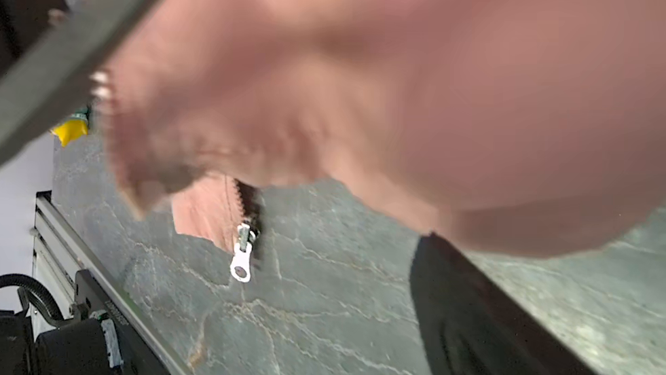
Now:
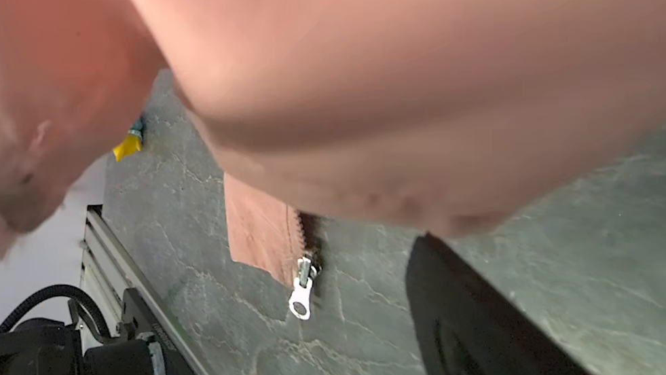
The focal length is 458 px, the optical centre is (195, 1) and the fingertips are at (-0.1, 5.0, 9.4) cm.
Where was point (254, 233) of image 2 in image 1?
[196, 205]
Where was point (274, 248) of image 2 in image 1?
[215, 217]
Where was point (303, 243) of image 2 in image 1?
[242, 210]
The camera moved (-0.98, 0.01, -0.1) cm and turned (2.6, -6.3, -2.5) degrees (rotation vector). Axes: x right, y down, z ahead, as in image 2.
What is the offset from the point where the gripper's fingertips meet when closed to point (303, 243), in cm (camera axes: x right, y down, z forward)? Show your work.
Match in image 1: (242, 210)
Lens distortion: small
With the camera's turn undone = (242, 210) rotated by (-2.6, 6.3, 2.5) degrees = (285, 243)
Shift in x = 285 - 303 = -18 px
Pixels from centre = 285 - 195 = 90 px
Depth = (focal length × move right - pixels from centre × move ahead) / shift = (458 × (-0.98) - 90 × (-0.1)) / (-18) = (-448.84 - (-9)) / (-18) = -439.84 / (-18) = 24.4 cm
Right of the camera ≈ 5.8 cm
Down from the camera ≈ 12.1 cm
From the fingertips = (right, down, depth) - fingertips = (5.8, 12.1, 24.4) - (-0.1, 5.0, 9.4) = (5.9, 7.1, 15.0) cm
Between the fingers? no
